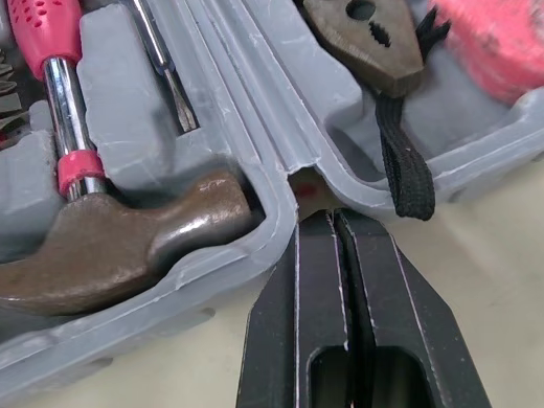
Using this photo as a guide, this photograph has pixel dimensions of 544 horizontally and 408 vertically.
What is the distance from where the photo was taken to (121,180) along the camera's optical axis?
10.8 cm

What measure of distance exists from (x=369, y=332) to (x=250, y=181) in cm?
5.0

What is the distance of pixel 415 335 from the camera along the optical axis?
59mm

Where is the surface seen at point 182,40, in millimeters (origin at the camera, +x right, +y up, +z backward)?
(-27, 50, -125)

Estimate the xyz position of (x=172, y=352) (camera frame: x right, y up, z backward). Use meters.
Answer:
(-0.024, -0.036, -0.100)

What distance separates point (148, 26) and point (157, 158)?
0.05 meters

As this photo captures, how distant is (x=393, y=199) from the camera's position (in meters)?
0.09

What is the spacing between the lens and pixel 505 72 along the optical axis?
0.10 m

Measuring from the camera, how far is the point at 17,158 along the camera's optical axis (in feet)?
0.37

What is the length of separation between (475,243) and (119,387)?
0.09m

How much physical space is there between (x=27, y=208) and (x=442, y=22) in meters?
0.12

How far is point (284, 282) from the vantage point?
7.2 centimetres

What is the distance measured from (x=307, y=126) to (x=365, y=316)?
55mm

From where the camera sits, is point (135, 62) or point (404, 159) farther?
point (135, 62)

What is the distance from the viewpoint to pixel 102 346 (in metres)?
0.09

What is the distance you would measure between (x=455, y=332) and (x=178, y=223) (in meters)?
0.06

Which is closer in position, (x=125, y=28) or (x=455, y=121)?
(x=455, y=121)

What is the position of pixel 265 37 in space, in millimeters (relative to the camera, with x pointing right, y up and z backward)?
(-2, 48, -117)

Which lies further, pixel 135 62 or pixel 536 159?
pixel 135 62

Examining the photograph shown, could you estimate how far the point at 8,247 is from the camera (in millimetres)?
111

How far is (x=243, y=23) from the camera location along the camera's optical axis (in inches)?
4.71
